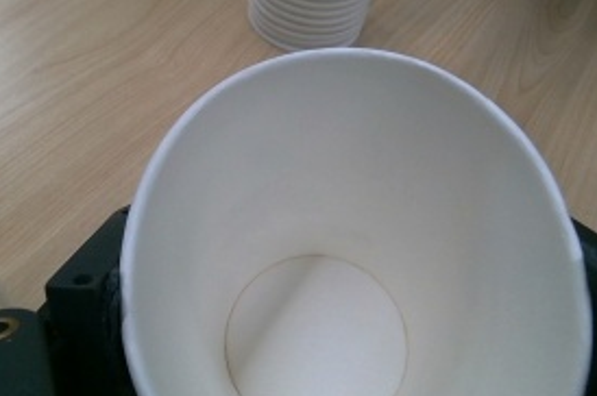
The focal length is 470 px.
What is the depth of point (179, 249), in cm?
8.7
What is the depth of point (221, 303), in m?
0.119
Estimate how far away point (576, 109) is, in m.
0.287
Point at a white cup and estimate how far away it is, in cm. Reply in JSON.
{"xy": [358, 325], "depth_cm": 12.8}
